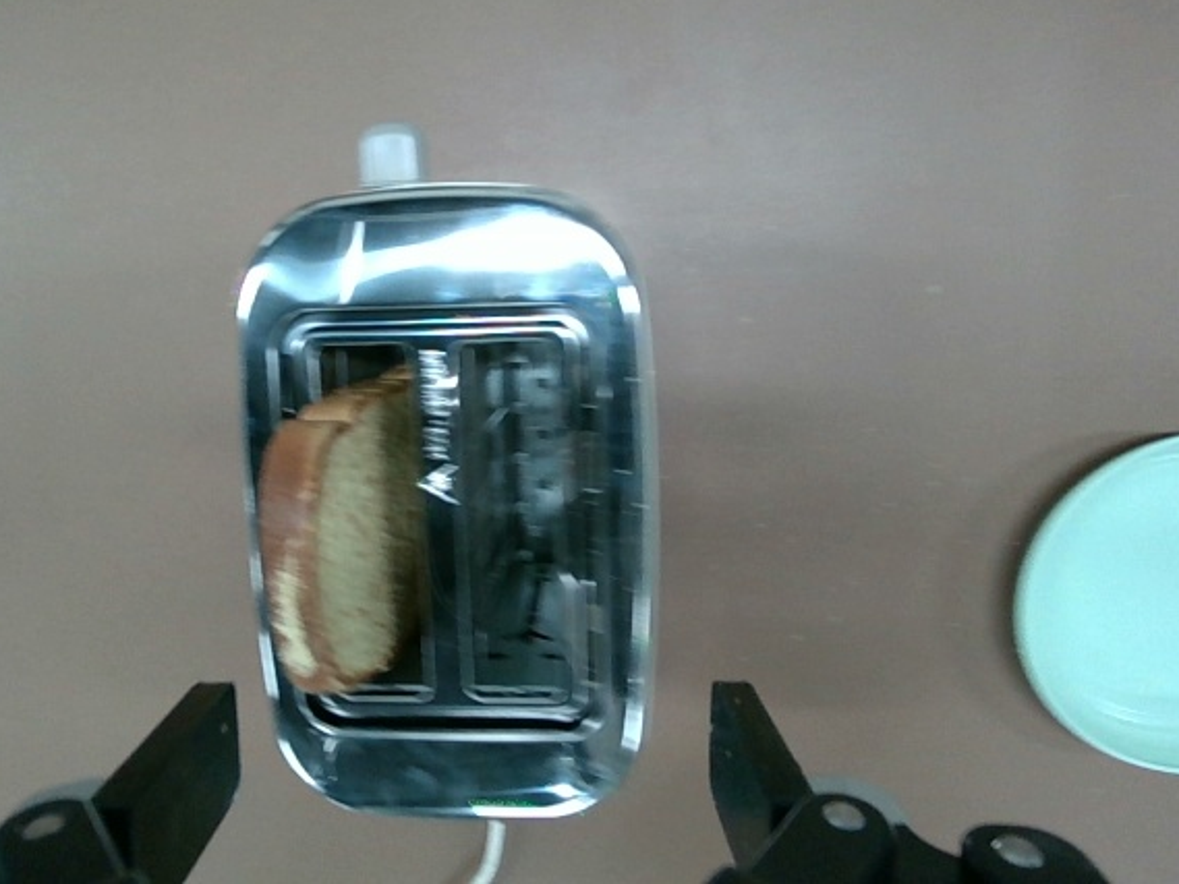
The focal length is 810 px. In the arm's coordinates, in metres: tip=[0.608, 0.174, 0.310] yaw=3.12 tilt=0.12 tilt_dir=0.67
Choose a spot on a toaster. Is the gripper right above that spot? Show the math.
Toaster: pixel (442, 779)
Where the gripper would land: (536, 494)
Gap right in the image ≈ -0.039 m
Gap up in the image ≈ -0.113 m
Image right, in the arm's axes = (cos(yaw), sin(yaw)) = (cos(3.12), sin(3.12)) = (-1.000, 0.022)
Image up, in the arm's axes = (-sin(yaw), cos(yaw)) = (-0.022, -1.000)
Move = gap right * image right + gap up * image up = -0.039 * (-1.000, 0.022) + (-0.113) * (-0.022, -1.000) = (0.041, 0.112) m
Target = tip + move = (0.608, 0.174) + (0.041, 0.112) = (0.649, 0.286) m
Distance to move = sqrt(0.041^2 + 0.112^2) = 0.119 m
Lined up (within 0.02 m)? 0.119 >= 0.02, so no
